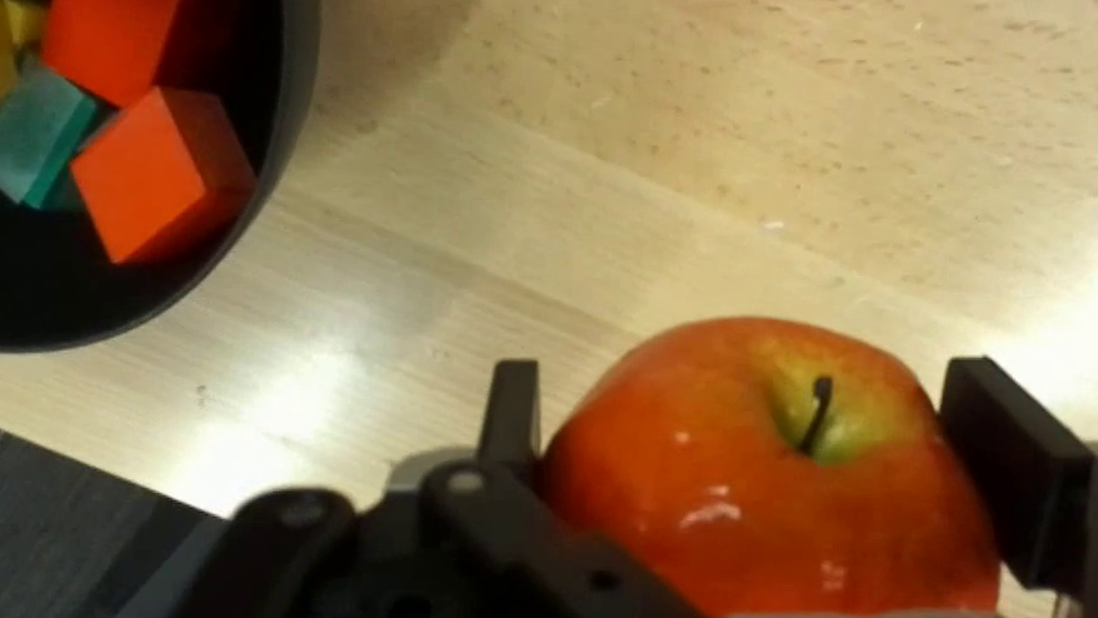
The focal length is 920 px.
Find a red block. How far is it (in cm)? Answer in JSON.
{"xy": [161, 175], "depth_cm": 21.6}
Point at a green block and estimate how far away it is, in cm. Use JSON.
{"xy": [36, 133], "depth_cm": 22.5}
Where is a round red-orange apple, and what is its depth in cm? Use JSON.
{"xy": [768, 484], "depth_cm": 13.2}
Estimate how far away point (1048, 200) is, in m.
0.246
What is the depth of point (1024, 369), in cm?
26.6
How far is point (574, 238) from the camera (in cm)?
26.5
